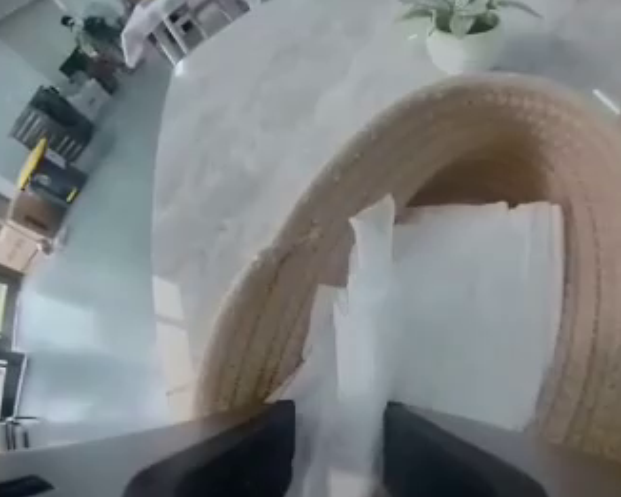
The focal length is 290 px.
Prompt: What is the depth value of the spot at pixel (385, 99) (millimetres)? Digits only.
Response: 246

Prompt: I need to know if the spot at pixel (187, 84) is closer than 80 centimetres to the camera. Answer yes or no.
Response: yes

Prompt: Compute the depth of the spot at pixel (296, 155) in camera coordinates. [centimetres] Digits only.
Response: 24.7

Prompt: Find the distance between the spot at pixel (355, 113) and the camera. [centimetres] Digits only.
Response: 25.1

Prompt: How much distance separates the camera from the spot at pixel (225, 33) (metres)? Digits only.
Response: 0.414

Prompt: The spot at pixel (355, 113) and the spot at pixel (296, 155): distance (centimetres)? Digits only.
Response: 6.9

